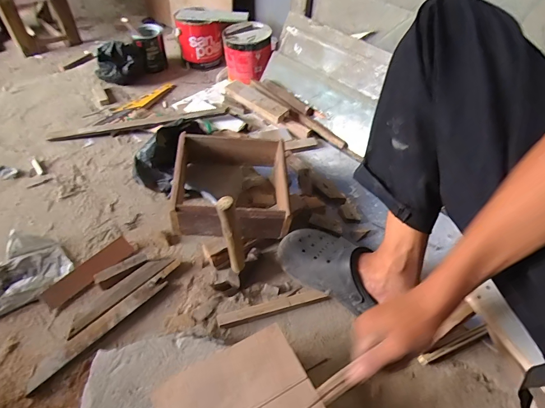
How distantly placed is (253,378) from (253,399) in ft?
0.090

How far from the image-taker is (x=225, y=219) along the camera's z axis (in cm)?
53.8

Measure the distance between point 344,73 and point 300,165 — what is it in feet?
0.983

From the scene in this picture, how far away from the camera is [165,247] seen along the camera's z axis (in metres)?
0.714

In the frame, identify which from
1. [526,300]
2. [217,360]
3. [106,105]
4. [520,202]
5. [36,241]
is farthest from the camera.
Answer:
[106,105]

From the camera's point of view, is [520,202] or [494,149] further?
[494,149]

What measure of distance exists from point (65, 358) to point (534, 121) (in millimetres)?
751

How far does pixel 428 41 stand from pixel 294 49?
0.619 meters

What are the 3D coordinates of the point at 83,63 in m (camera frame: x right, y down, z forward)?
(-0.657, -0.489, 1.192)

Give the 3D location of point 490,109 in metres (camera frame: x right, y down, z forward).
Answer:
(0.275, -0.120, 0.434)

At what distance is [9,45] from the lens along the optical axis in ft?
4.148

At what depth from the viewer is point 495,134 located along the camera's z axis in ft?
1.420

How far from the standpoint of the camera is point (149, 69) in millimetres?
1132

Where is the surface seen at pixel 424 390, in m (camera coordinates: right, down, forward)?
(0.250, 0.307, 0.565)

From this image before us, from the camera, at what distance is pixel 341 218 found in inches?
30.40

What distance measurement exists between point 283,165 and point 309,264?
21.1cm

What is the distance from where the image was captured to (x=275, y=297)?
0.651 meters

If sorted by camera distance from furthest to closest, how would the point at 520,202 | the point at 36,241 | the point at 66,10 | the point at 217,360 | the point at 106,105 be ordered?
the point at 66,10, the point at 106,105, the point at 36,241, the point at 217,360, the point at 520,202

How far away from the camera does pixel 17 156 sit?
885mm

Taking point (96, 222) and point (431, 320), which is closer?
point (431, 320)

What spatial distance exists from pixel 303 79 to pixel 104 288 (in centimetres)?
74.5

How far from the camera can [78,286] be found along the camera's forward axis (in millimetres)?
639

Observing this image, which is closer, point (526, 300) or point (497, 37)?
point (526, 300)
